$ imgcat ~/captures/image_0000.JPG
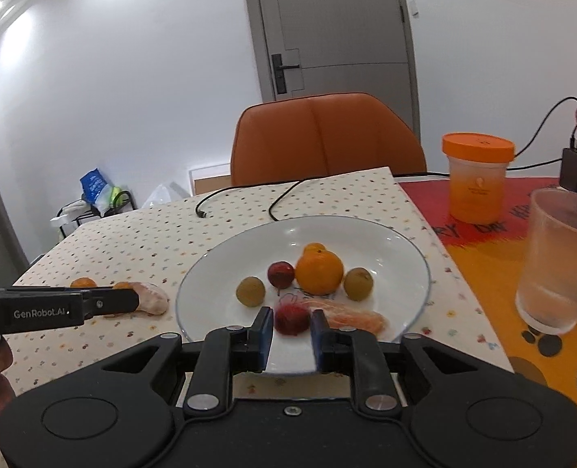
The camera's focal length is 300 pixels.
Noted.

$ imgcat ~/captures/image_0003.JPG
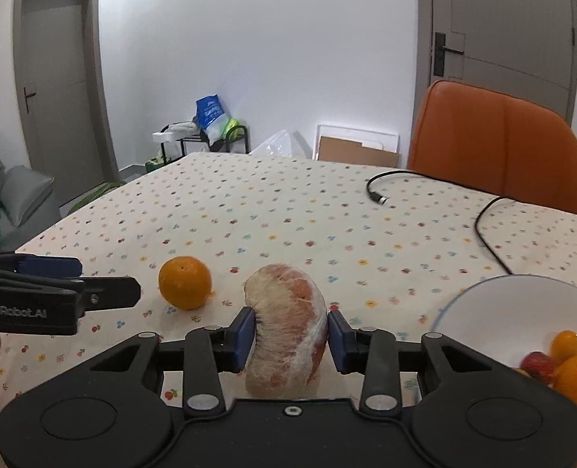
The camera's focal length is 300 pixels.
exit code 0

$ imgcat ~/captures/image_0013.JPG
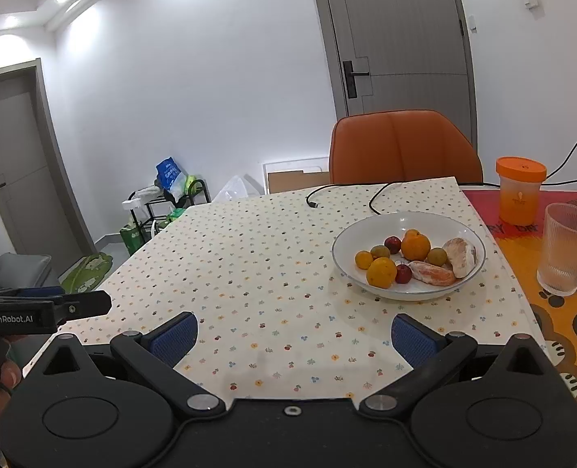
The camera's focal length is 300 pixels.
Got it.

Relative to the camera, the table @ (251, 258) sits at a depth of 502 mm.
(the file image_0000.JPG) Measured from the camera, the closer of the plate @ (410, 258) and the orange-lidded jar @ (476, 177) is the plate.
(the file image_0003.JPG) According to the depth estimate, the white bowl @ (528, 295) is 161 mm from the camera.
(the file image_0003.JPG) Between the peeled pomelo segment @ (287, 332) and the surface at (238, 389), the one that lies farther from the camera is the surface at (238, 389).
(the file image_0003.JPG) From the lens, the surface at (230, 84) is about 1765 mm away.
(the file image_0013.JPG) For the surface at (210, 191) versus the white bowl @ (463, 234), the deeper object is the surface at (210, 191).
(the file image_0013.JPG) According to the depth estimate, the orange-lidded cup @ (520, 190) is 405 mm from the camera.
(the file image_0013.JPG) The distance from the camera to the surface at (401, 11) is 1341 mm.
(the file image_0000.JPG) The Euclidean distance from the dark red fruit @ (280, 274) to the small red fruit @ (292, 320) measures 143 mm.
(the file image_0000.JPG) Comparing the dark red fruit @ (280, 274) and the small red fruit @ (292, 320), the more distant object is the dark red fruit.
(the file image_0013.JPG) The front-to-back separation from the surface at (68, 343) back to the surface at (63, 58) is 1810 mm.
